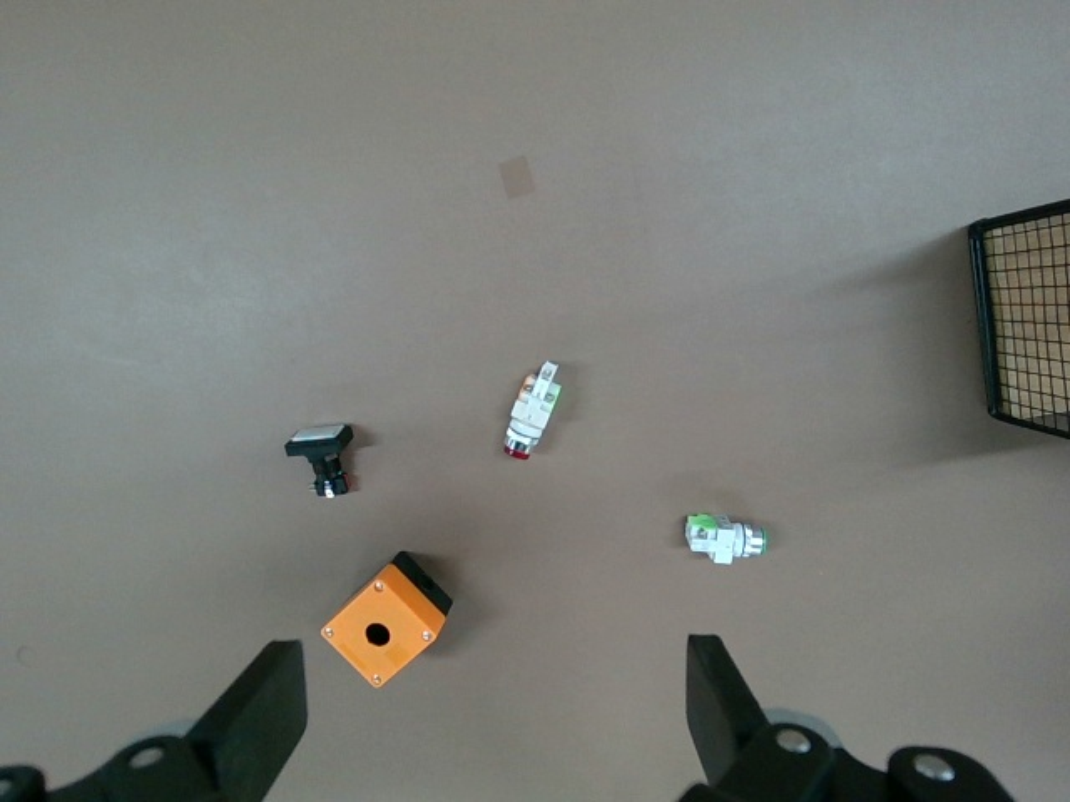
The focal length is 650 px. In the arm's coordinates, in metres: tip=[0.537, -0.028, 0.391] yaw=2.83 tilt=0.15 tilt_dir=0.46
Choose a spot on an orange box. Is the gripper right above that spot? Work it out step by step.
Orange box: pixel (395, 617)
Spot straight below the gripper: (578, 391)
Error right in the picture ≈ -0.153 m
Error up in the picture ≈ -0.183 m
Picture right, in the arm's axes = (cos(yaw), sin(yaw)) = (cos(2.83), sin(2.83)) = (-0.952, 0.307)
Picture up, in the arm's axes = (-sin(yaw), cos(yaw)) = (-0.307, -0.952)
Move = error right × picture right + error up × picture up = -0.153 × (-0.952, 0.307) + (-0.183) × (-0.307, -0.952) = (0.202, 0.127) m
Goal = tip + move = (0.537, -0.028) + (0.202, 0.127) = (0.739, 0.099) m
Length of the move = √(0.202² + 0.127²) = 0.239 m
Lined up (within 0.02 m)? 0.239 ≥ 0.02, so no
